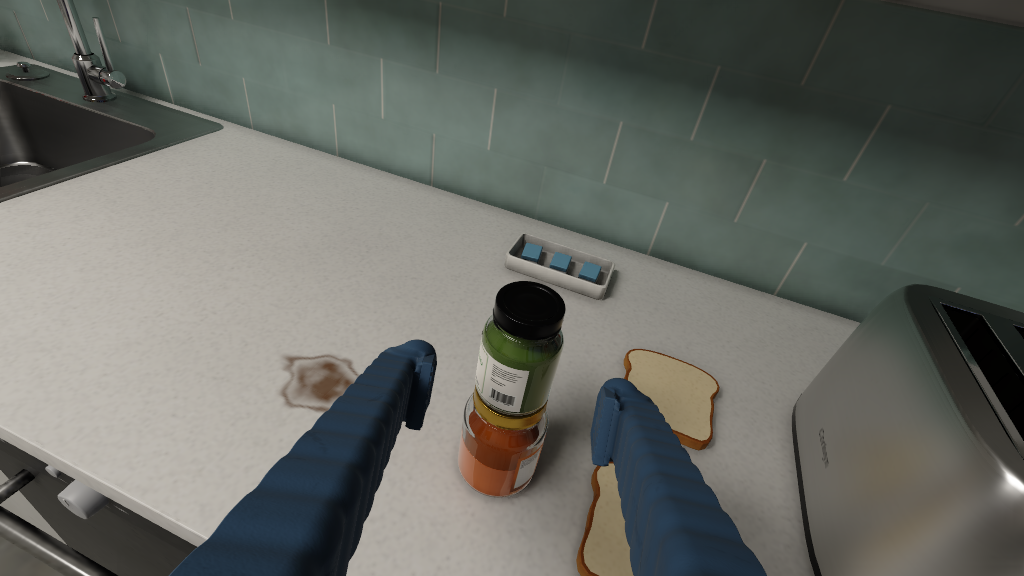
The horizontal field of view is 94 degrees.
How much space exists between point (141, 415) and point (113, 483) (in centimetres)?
6.7

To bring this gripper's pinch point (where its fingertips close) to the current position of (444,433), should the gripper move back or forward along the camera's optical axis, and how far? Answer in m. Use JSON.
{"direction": "forward", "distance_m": 0.171}

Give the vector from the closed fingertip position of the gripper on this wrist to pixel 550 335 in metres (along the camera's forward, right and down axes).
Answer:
(0.028, 0.025, -0.036)

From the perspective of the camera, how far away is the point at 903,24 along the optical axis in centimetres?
53.2

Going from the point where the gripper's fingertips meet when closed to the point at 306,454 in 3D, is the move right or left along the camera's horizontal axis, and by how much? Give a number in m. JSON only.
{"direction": "left", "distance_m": 0.055}

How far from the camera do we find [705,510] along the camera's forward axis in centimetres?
13.7

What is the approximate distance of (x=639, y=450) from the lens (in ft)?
0.623

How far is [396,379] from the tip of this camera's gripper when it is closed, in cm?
9.4

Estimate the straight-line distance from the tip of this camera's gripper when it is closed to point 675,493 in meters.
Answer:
0.156

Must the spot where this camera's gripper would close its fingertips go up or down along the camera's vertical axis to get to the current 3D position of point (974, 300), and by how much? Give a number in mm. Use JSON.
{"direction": "up", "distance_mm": 57}

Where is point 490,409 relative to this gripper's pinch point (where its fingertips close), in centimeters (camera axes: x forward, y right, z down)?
(7.0, -1.7, 2.4)

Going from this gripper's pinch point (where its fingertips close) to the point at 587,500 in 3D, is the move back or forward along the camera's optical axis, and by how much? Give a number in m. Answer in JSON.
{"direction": "forward", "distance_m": 0.137}

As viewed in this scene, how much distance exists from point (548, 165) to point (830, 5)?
1.302ft

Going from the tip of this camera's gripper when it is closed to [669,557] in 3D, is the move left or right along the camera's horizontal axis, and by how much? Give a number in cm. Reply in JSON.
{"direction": "right", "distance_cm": 3.6}

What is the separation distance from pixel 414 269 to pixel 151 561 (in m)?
0.499

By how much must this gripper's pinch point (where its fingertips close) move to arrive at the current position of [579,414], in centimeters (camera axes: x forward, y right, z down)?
(21.3, 7.1, 6.6)

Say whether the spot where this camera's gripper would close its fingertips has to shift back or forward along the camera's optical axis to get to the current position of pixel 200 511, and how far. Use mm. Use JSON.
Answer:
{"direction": "forward", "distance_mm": 83}

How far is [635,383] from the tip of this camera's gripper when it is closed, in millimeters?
282

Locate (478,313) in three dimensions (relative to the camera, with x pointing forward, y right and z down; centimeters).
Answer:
(61.4, -4.3, 3.3)

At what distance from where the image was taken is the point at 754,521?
1.445 ft
